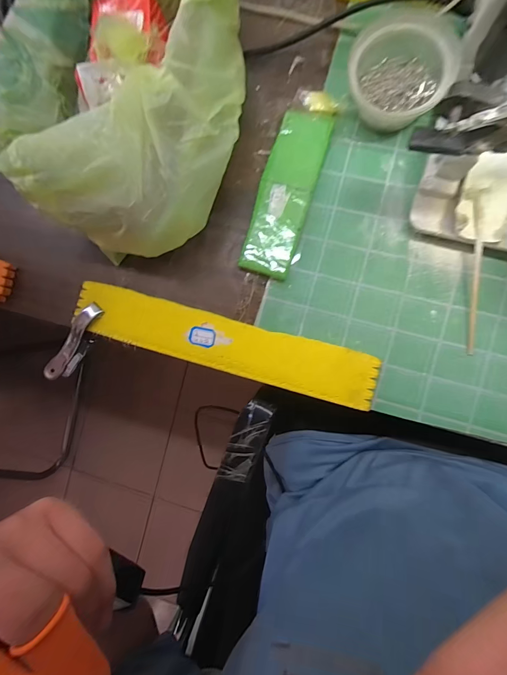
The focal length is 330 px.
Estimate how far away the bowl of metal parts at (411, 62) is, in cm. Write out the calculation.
Opposite edges: (405, 8), (404, 128)
Physical size ≈ 12.3 cm
Size in pixels = √((405 − 404)² + (128 − 8)²) = 120 px
Distance = focal length × physical size ÷ size in pixels = 330 × 12.3 ÷ 120 = 33.8 cm
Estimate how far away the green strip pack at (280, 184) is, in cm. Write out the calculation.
Opposite edges: (310, 112), (259, 273)
Physical size ≈ 18.7 cm
Size in pixels = √((310 − 259)² + (273 − 112)²) = 169 px
Distance = focal length × physical size ÷ size in pixels = 330 × 18.7 ÷ 169 = 36.5 cm
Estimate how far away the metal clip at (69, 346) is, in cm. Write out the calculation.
Opposite edges: (97, 304), (52, 380)
Physical size ≈ 10.9 cm
Size in pixels = √((97 − 52)² + (380 − 304)²) = 88 px
Distance = focal length × physical size ÷ size in pixels = 330 × 10.9 ÷ 88 = 40.9 cm
